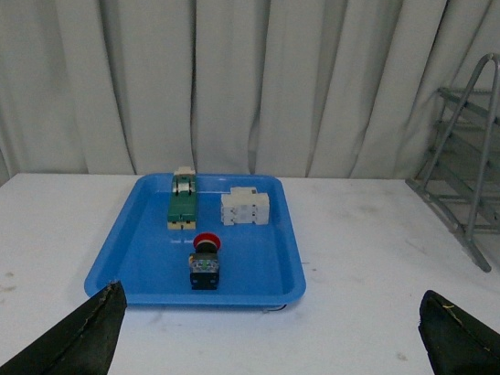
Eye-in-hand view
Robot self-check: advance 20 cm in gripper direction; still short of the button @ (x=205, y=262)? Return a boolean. true
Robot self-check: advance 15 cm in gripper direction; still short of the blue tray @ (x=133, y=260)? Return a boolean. true
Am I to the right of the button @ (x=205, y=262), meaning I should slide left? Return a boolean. true
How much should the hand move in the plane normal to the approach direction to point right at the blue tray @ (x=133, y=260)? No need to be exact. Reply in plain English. Aligning the claw with the blue tray @ (x=133, y=260) in the tool frame takes 15 cm left and 25 cm down.
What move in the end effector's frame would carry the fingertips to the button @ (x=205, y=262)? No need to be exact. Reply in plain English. In gripper coordinates, the offset from the fingertips to the button @ (x=205, y=262) is 4 cm left, 22 cm down and 29 cm forward.
